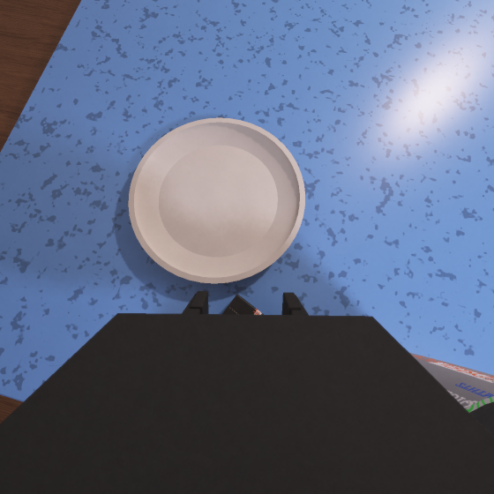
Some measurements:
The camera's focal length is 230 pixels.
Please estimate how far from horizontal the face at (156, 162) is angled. 25°.
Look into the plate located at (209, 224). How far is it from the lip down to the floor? 0.8 cm.
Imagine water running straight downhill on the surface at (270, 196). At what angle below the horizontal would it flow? 0°.
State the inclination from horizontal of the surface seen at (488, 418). 86°.
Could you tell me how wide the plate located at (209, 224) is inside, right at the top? 13.4 cm.
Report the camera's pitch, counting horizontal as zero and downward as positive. 78°.
